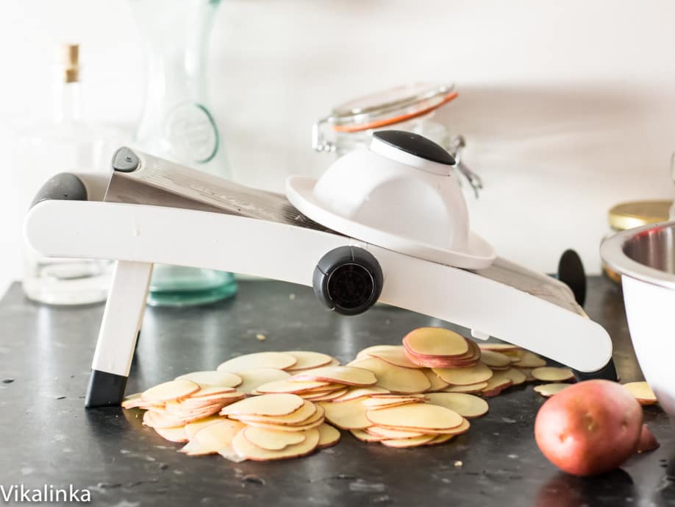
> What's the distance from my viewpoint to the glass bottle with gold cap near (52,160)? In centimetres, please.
Its depth is about 122 cm.
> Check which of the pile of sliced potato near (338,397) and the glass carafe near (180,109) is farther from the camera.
The glass carafe, by depth.
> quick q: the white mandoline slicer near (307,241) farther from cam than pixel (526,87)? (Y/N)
N.
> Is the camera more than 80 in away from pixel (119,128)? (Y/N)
N.
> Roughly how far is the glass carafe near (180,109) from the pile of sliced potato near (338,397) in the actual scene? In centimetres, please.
Around 33 cm, point to point.
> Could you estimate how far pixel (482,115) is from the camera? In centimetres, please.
About 127 cm.
